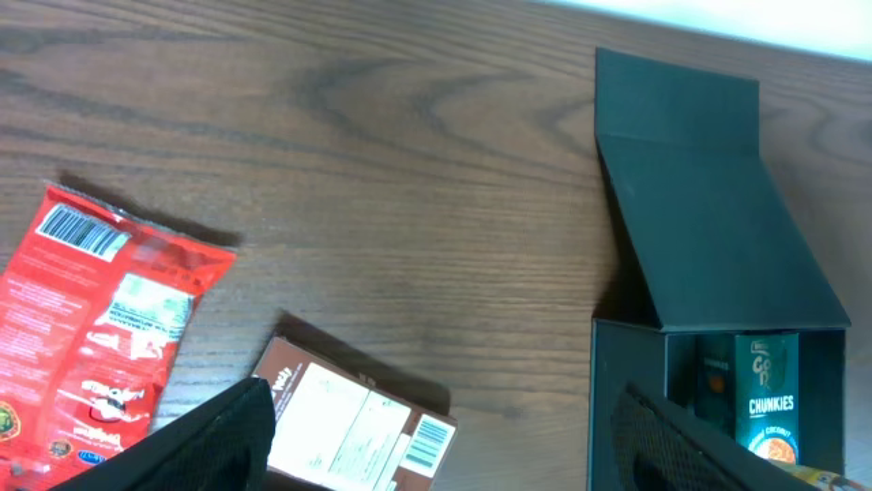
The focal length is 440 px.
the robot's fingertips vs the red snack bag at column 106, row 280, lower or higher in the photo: lower
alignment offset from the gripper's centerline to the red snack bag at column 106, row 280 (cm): left 19.2 and down 5.7
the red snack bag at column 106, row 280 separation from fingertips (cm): 24.9
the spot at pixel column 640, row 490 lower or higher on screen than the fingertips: lower
